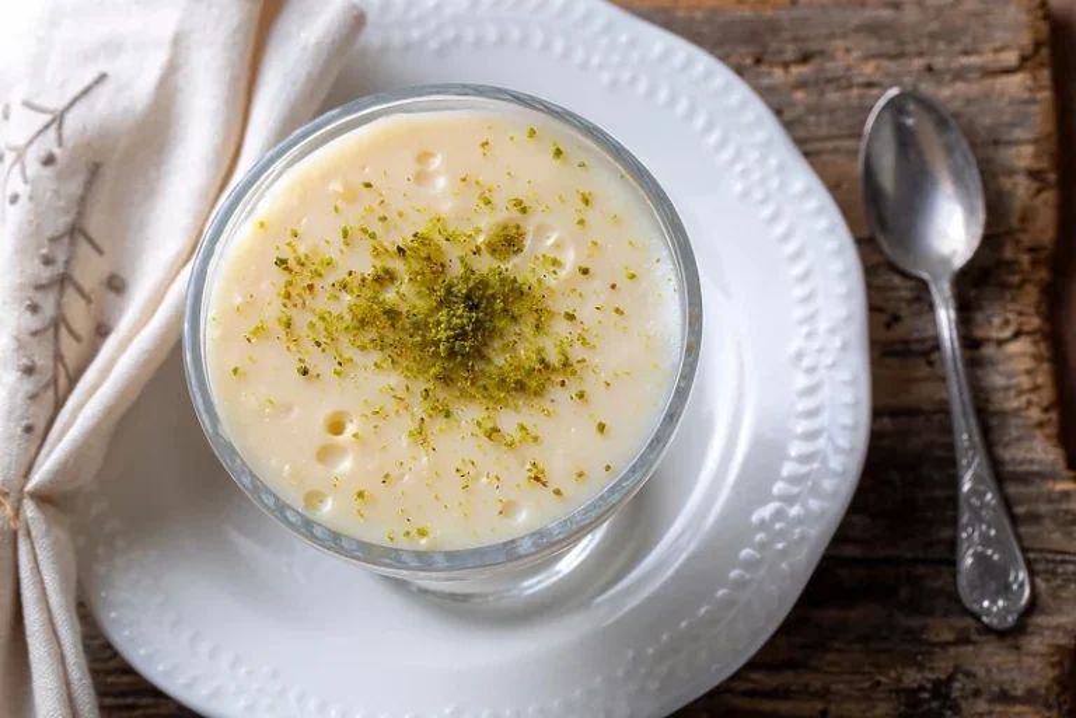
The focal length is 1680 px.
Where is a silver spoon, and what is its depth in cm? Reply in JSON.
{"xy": [935, 253], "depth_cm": 41.6}
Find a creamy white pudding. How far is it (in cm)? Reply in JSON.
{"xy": [446, 328], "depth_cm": 34.0}
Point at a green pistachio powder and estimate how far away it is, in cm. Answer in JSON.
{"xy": [437, 316], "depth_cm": 34.3}
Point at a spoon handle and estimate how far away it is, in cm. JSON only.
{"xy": [978, 498], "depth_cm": 40.2}
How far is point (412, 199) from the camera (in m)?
0.35
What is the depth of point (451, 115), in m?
0.36
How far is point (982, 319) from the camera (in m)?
0.42
